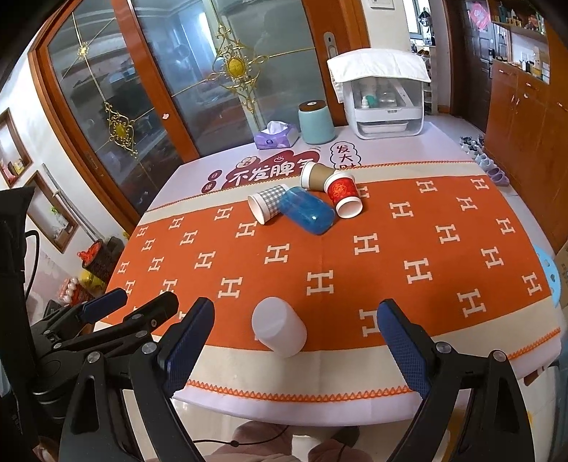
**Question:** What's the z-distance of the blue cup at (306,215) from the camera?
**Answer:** ~42.7 cm.

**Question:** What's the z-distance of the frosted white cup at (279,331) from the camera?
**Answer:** ~24.9 cm.

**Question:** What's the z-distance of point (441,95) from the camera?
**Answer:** ~221.1 cm.

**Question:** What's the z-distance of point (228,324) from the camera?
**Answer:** ~36.5 cm.

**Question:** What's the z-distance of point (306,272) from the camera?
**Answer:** ~39.5 cm.

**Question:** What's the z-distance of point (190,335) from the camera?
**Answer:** ~8.8 cm.

